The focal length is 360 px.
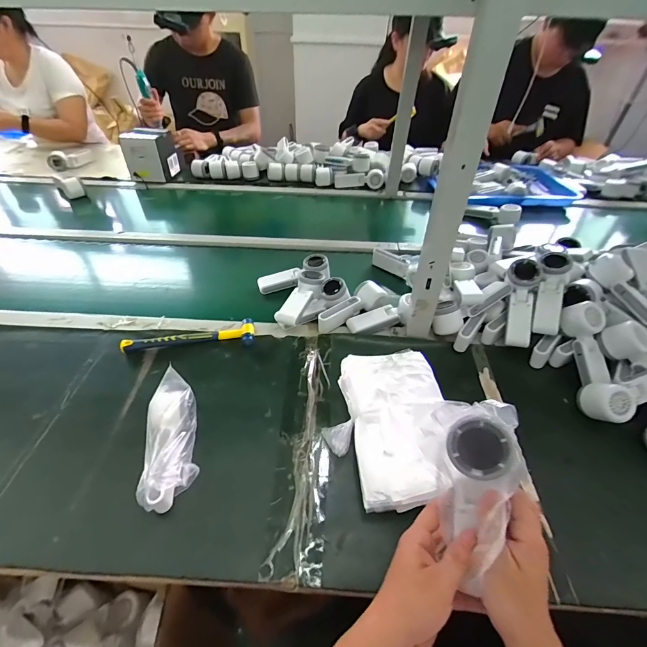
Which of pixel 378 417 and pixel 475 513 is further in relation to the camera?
pixel 378 417

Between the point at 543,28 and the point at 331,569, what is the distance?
185.6cm

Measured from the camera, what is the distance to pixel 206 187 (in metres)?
1.272

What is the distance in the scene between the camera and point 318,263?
817 mm

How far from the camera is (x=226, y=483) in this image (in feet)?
1.705

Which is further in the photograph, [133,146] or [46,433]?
[133,146]

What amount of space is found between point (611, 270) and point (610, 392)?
1.039 ft

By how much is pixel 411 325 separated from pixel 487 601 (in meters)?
0.450

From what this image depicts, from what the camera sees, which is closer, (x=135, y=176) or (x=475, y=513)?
(x=475, y=513)

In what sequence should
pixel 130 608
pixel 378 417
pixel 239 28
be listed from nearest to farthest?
pixel 378 417 < pixel 130 608 < pixel 239 28

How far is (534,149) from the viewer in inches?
56.67

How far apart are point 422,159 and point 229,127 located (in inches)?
34.80

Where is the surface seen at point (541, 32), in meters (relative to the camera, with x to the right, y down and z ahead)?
(0.816, -1.091, 1.334)

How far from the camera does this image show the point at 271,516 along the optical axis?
472 millimetres

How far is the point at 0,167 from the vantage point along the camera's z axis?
136.5cm

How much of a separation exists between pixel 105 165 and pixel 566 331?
1.592 m

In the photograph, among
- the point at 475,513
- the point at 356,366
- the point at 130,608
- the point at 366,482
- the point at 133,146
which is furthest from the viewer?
the point at 133,146

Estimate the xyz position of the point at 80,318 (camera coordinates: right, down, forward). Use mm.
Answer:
(-509, -11, 744)

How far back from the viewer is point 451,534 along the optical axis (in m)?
0.344

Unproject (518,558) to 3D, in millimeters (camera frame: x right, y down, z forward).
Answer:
(166, 200, 303)

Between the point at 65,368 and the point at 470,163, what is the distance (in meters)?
0.743

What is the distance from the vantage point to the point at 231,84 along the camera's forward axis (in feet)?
4.878

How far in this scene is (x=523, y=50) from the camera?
1419 mm
